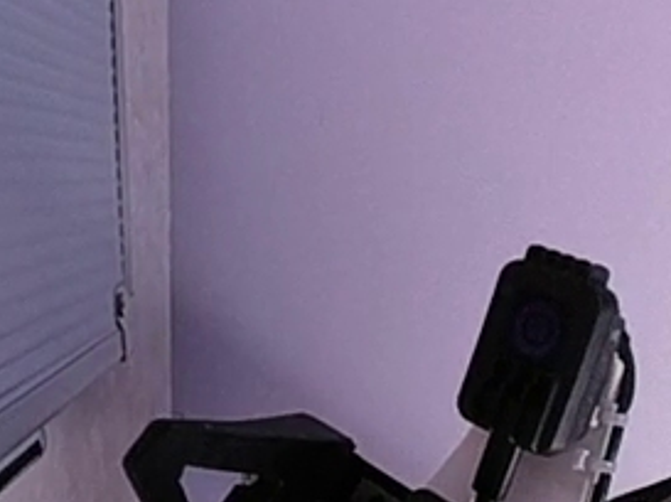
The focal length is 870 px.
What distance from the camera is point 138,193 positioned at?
0.521m

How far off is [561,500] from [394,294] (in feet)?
1.447

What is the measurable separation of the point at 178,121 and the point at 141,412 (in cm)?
27.9

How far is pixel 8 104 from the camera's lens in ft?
0.474

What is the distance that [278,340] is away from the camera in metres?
0.680

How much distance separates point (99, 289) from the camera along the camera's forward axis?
20.1 centimetres

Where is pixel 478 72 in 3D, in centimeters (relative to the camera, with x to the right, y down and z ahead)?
(11.9, -14.4, 69.9)

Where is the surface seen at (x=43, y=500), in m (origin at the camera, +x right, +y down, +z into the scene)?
(-0.114, 0.101, 0.323)

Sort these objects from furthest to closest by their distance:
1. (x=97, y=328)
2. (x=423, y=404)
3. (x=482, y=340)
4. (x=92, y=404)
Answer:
(x=423, y=404)
(x=92, y=404)
(x=482, y=340)
(x=97, y=328)

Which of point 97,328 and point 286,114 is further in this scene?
point 286,114

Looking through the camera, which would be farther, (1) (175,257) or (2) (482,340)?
(1) (175,257)

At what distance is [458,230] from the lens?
688mm

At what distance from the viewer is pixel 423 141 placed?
694 millimetres

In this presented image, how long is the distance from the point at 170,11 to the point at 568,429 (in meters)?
0.565

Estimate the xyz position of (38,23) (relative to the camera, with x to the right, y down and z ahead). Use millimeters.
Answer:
(-58, -45, 160)

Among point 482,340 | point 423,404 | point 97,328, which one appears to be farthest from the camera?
point 423,404

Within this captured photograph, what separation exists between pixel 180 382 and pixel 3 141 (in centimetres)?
54.9

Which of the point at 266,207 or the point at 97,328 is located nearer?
the point at 97,328

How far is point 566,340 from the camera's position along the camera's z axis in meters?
0.231

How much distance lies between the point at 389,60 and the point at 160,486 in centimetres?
54.3

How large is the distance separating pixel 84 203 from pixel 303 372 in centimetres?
50.0

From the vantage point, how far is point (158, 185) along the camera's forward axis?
57.7cm

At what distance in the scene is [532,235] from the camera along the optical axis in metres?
0.688
